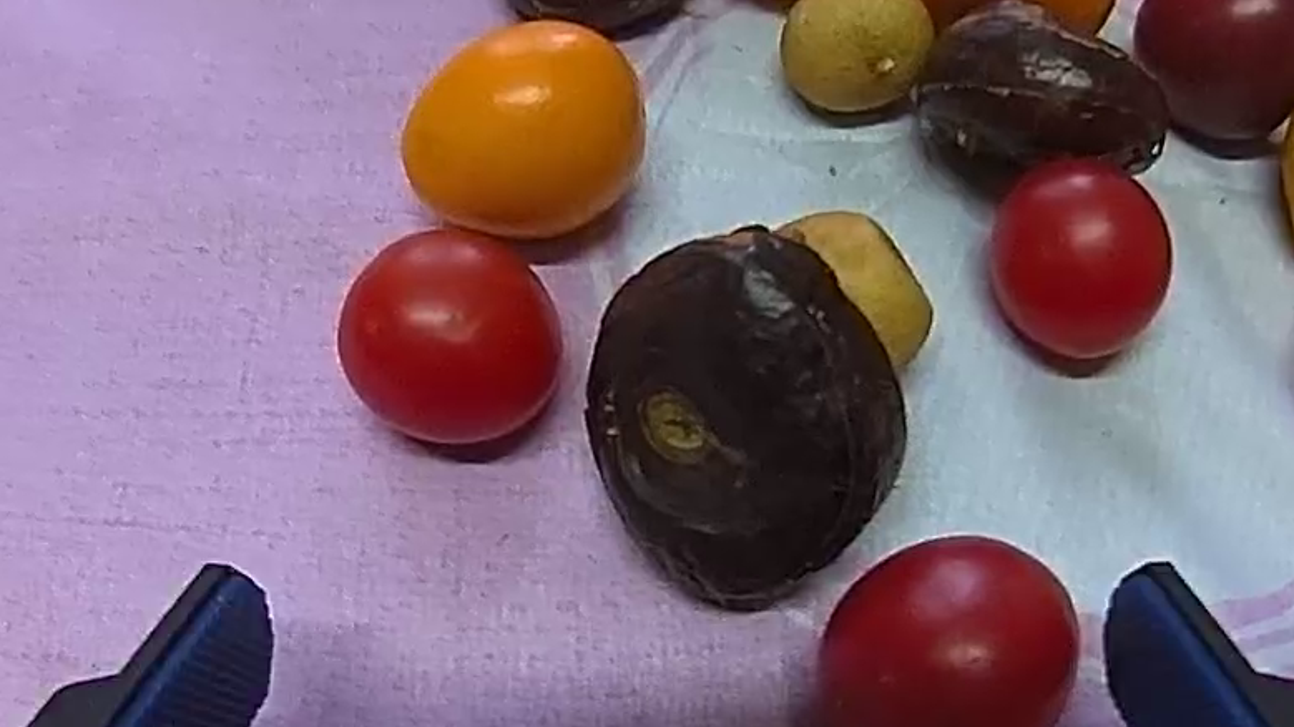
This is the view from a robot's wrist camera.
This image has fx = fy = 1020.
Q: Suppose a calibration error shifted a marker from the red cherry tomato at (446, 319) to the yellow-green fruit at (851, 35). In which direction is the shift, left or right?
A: right
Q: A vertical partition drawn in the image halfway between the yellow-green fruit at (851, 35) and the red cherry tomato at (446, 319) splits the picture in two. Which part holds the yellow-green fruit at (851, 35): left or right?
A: right
